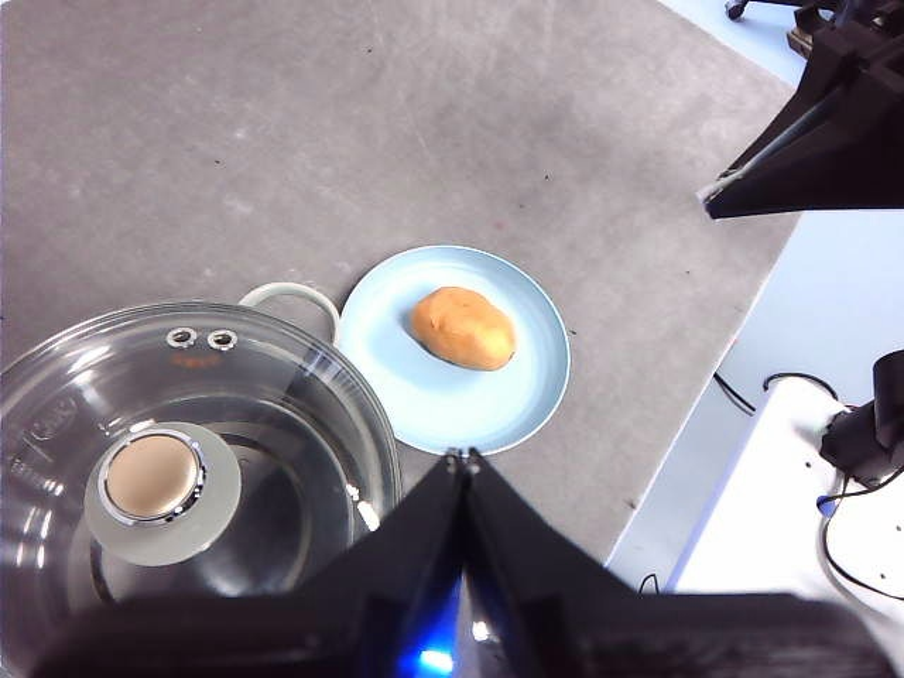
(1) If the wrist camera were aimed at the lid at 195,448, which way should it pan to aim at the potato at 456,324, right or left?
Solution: Right
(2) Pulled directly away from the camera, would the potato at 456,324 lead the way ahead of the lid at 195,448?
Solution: Yes
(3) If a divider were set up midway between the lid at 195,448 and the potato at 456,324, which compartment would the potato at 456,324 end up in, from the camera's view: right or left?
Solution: Right
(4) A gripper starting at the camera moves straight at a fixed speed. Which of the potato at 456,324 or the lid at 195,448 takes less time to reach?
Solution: The lid
